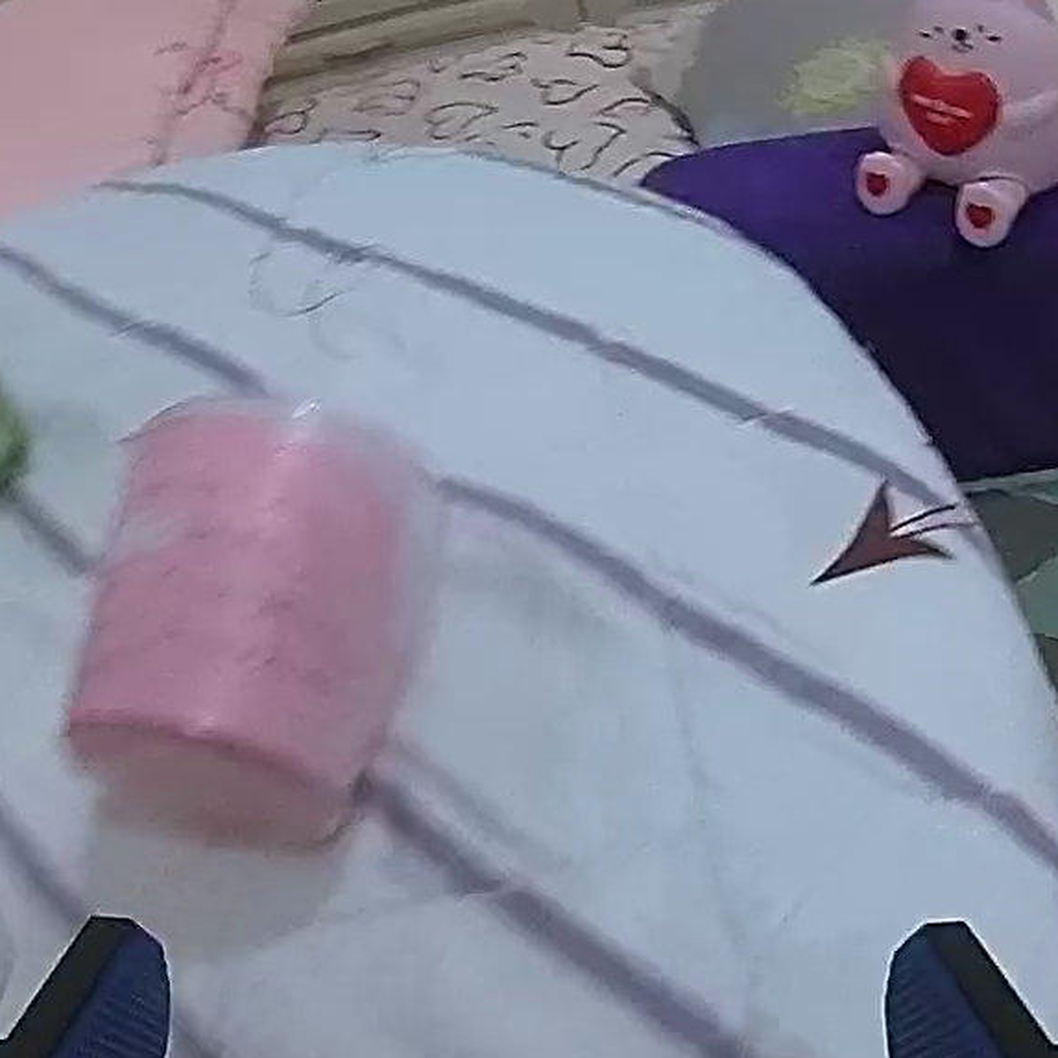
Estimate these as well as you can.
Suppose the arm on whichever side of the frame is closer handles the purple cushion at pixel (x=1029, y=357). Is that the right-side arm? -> Yes
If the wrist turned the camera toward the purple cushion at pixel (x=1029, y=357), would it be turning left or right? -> Right
